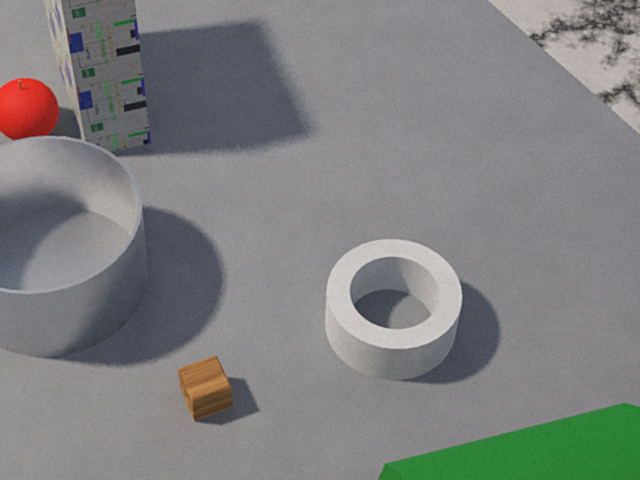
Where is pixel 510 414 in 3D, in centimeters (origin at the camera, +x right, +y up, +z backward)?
(15.8, -14.5, -106.0)

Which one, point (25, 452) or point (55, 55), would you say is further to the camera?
point (55, 55)

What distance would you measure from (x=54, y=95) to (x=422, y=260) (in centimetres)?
39.5

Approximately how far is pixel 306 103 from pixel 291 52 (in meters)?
0.075

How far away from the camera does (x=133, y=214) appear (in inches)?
44.24

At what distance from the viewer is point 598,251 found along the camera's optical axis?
117.0 cm

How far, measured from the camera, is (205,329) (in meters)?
1.104

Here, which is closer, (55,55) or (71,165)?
(71,165)

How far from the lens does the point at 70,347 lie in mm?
1078

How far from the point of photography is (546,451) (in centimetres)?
54.2

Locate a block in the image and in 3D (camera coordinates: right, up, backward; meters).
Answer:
(205, 387), at (-0.092, -0.119, -1.029)

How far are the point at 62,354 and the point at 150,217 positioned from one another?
0.165 meters

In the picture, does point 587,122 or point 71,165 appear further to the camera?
point 587,122

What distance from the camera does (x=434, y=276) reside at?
1.087 metres

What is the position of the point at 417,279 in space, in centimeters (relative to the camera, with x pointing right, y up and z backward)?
(8.5, -3.4, -111.2)

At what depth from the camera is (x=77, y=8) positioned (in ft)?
3.545

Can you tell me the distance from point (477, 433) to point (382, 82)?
411 millimetres

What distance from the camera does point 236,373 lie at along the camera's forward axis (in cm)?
107.7
